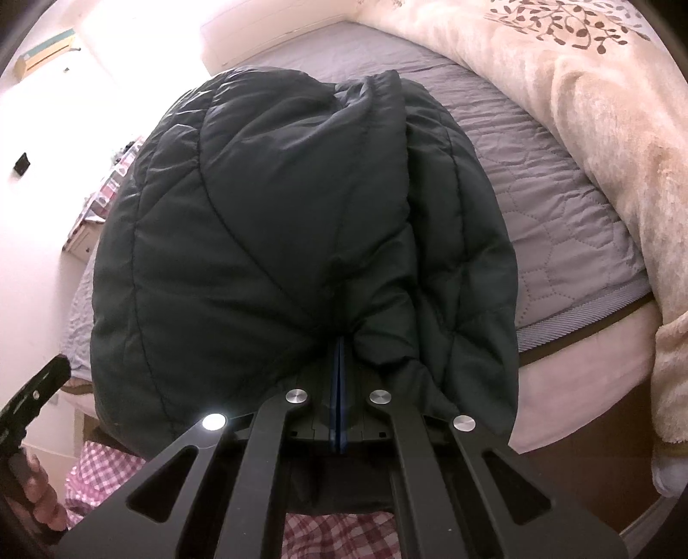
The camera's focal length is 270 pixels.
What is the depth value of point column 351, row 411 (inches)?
2.9in

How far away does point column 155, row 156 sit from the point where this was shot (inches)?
4.7in

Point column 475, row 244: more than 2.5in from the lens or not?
Yes

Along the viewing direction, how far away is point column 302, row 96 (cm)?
12.3cm

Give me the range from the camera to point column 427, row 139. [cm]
11.3cm

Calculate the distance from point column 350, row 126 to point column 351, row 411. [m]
0.114m

